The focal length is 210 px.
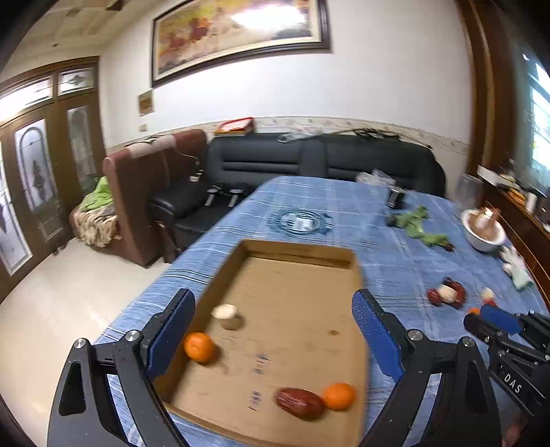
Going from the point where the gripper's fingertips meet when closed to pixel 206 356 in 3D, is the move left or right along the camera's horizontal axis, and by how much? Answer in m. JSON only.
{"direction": "left", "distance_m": 0.076}

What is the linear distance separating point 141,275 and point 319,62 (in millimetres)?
2175

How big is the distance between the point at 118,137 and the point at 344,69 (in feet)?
9.80

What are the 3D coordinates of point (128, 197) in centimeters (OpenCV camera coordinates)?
(-99.3, -23.3, 117.7)

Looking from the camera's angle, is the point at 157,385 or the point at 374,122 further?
the point at 374,122

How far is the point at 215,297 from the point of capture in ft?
0.95

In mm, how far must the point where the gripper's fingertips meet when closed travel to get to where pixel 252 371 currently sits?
145

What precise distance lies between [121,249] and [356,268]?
1858mm

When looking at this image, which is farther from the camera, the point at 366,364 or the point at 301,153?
the point at 301,153

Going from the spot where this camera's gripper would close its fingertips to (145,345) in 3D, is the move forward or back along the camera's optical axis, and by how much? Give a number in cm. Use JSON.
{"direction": "back", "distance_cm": 6.9}

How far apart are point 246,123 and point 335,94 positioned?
73.6 centimetres

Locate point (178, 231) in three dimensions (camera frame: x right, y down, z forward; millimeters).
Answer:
(-619, -1, 1281)

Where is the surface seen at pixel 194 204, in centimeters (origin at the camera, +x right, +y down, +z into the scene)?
(-55.5, -18.6, 139.5)

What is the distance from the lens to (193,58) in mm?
1407

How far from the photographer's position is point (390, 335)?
2.67 inches

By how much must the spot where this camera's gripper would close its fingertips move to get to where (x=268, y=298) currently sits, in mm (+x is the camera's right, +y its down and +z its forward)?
(-8, 65, 171)

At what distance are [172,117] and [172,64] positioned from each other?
2.022 ft

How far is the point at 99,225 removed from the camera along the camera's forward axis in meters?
1.41

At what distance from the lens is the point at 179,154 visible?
1.49 meters

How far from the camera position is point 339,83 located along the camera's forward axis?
1.25 meters

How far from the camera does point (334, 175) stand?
133.2 cm

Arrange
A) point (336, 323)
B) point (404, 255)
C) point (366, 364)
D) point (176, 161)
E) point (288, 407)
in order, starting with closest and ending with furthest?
point (288, 407) < point (366, 364) < point (336, 323) < point (404, 255) < point (176, 161)

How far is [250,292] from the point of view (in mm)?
312

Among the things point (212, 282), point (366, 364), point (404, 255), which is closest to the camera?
point (366, 364)

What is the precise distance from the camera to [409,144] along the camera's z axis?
1.18m

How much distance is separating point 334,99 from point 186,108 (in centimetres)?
141.3

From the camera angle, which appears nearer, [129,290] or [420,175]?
[420,175]
